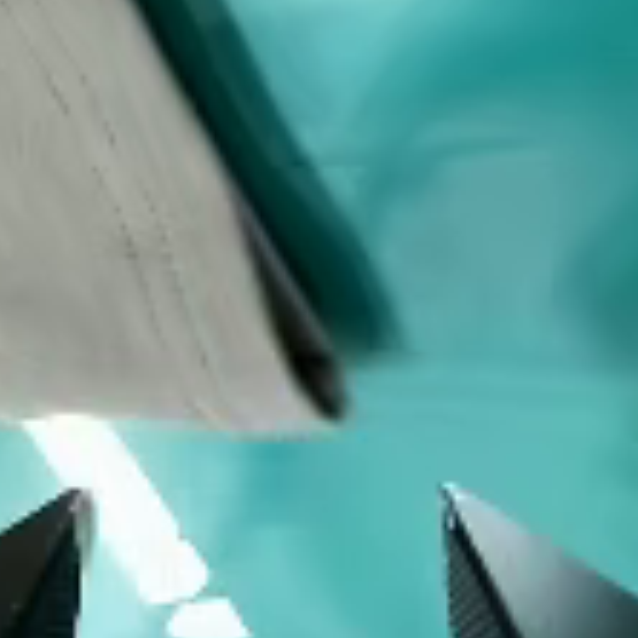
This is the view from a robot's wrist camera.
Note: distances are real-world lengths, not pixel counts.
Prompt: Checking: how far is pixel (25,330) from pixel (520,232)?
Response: 9.6 centimetres

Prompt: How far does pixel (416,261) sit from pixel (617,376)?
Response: 3.2 centimetres

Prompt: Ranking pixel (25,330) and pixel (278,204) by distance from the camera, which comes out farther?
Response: pixel (25,330)

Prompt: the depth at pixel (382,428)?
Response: 21.4 centimetres

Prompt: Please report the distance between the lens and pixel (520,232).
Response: 17.8 centimetres

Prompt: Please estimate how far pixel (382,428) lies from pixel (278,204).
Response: 4.5 centimetres

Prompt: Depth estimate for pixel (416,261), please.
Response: 18.8 centimetres

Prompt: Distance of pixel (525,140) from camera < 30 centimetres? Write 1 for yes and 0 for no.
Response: 1

